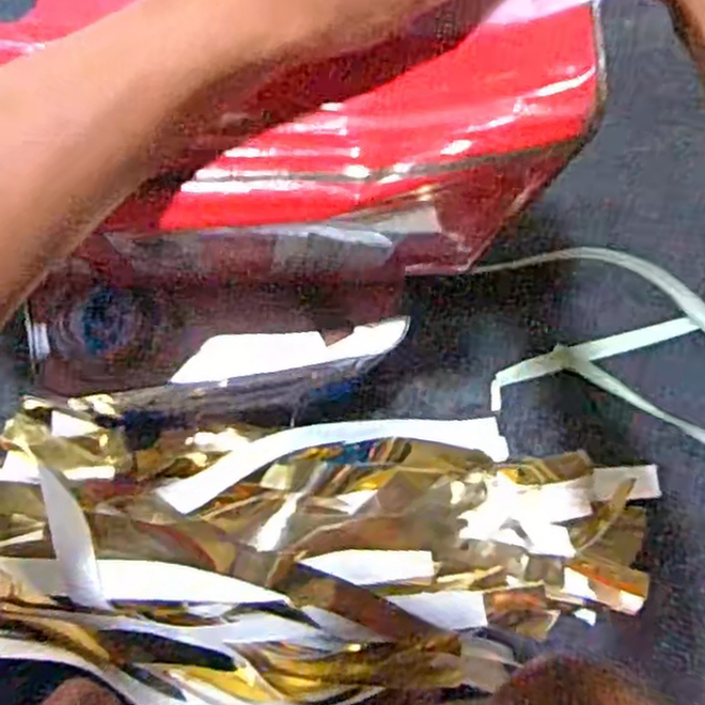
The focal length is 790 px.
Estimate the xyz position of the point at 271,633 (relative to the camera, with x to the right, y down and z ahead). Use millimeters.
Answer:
(-68, 236, 653)

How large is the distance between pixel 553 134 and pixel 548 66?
0.98 inches

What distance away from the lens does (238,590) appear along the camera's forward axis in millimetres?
631

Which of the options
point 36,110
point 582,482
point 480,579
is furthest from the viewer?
point 582,482

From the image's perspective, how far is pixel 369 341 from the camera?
49.4 centimetres

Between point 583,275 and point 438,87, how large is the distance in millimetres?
472

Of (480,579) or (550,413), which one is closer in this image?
(480,579)

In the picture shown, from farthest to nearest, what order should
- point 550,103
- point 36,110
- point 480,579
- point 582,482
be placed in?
point 582,482 > point 480,579 > point 550,103 > point 36,110

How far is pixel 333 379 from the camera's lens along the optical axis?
2.232ft

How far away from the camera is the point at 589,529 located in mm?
716

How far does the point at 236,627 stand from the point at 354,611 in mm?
99

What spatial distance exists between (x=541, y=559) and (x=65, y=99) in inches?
21.43

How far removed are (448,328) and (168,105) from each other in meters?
0.496

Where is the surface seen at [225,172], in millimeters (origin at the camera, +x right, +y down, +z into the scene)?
(-48, -68, 296)

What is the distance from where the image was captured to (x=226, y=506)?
65.3cm

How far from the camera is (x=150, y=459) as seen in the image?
653 millimetres

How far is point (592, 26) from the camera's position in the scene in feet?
0.937

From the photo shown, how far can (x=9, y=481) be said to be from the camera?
67.1 centimetres

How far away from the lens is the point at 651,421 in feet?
2.447

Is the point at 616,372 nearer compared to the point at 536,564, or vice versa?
the point at 536,564

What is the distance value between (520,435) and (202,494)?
300 mm

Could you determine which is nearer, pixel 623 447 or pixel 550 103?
pixel 550 103

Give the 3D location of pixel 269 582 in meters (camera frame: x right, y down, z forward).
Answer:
(-0.068, 0.188, 0.634)
